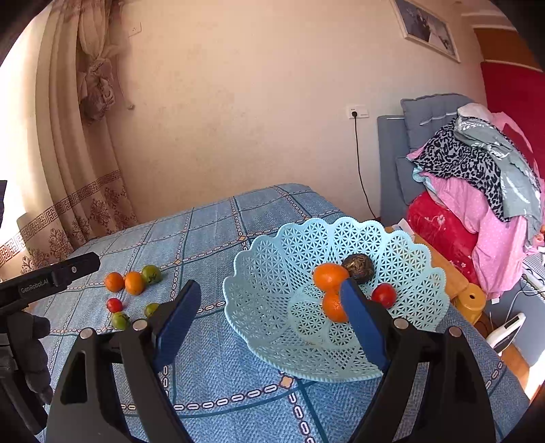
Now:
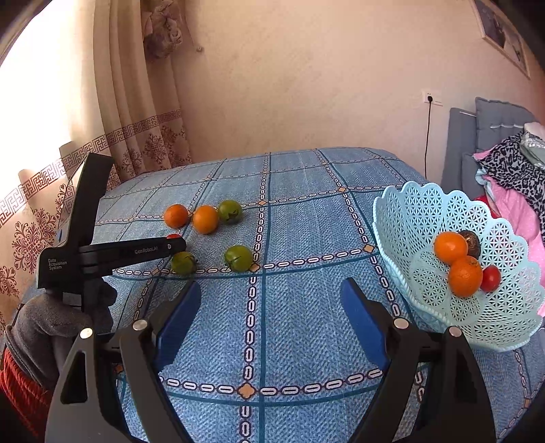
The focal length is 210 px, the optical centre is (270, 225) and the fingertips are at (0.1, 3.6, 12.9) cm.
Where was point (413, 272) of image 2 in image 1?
[292, 307]
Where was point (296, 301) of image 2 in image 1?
[195, 341]
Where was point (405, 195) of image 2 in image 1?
[282, 237]
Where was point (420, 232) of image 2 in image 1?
[304, 267]
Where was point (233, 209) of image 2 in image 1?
[152, 272]
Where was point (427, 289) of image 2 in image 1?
[303, 320]
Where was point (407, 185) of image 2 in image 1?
[283, 228]
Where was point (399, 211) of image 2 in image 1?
[275, 254]
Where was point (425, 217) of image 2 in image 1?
[309, 252]
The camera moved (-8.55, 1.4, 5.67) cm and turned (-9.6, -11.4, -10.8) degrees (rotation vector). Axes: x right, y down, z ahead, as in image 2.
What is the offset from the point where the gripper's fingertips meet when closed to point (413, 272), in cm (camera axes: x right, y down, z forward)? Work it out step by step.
In image 1: (292, 307)
Lens distortion: too large to triangulate
Depth ≈ 16.5 cm
Right of the camera ≈ 13.9 cm
Down from the camera ≈ 4.6 cm
From the fingertips = (right, down, depth) - fingertips = (13.9, 4.6, 16.5) - (0.1, 3.6, 12.9) = (13.8, 1.0, 3.6) cm
Would closing now pinch that exact spot? no
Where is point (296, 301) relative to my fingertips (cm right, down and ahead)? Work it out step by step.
In image 1: (195, 341)
Lens distortion: too large to triangulate
Depth ≈ 17.9 cm
Right of the camera ≈ 2.4 cm
Down from the camera ≈ 6.9 cm
From the fingertips = (right, down, depth) - fingertips = (2.4, 6.9, 17.9) - (0.1, 3.6, 12.9) = (2.3, 3.3, 5.0) cm
Would closing now pinch that exact spot? no
